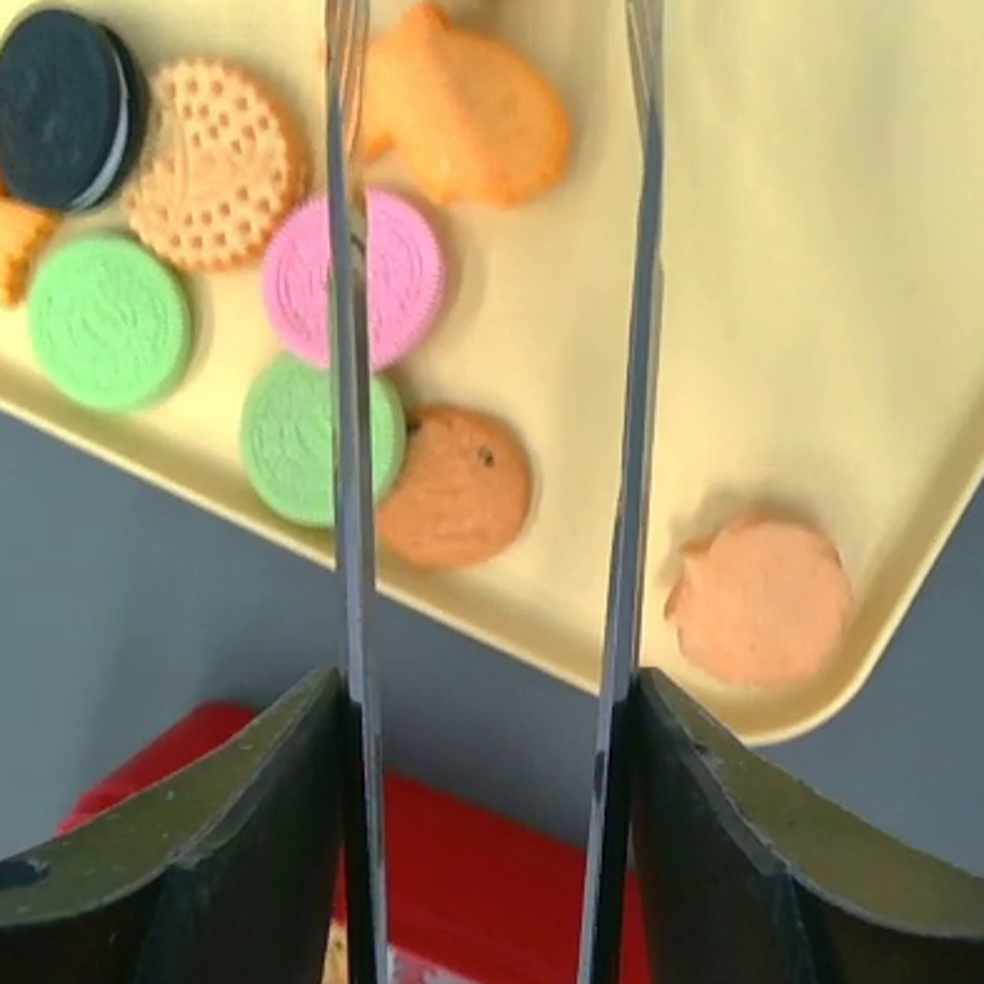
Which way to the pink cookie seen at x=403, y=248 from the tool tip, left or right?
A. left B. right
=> A.
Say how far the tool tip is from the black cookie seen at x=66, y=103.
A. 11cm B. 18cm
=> B.
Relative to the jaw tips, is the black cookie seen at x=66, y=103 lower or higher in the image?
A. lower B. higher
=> B.
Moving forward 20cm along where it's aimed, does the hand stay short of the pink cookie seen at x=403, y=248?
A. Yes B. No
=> B.
